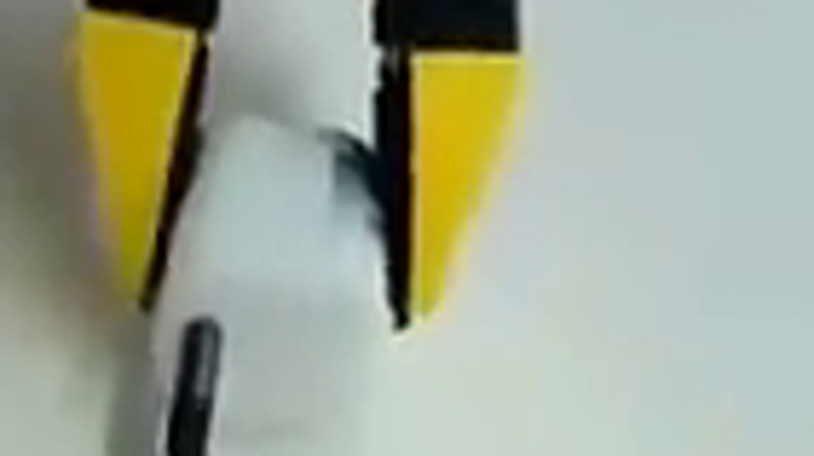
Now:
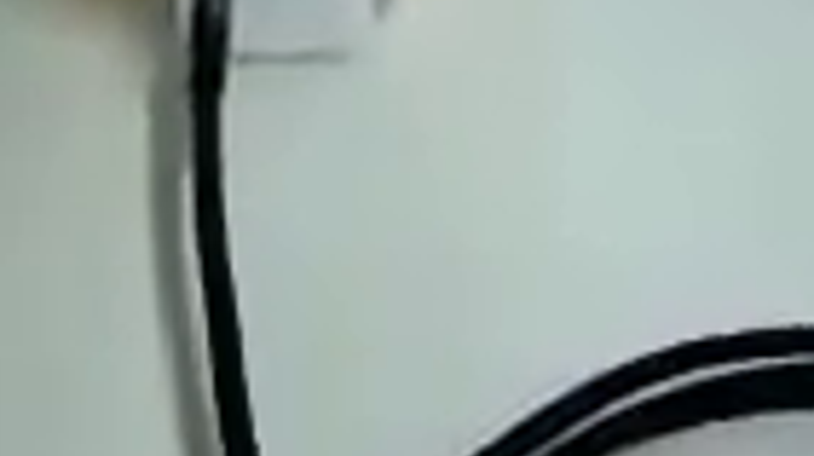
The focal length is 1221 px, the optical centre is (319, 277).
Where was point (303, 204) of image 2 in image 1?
out of view
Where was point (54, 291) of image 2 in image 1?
out of view
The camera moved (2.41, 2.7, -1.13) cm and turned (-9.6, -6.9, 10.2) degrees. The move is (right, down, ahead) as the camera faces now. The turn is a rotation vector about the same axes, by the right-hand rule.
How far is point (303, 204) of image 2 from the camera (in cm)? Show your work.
Same point in image 1: out of view, so can't triangulate
Depth by eye ≈ 19.4 cm
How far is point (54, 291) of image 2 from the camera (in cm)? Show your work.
Same point in image 1: out of view, so can't triangulate
Depth by eye ≈ 18.1 cm
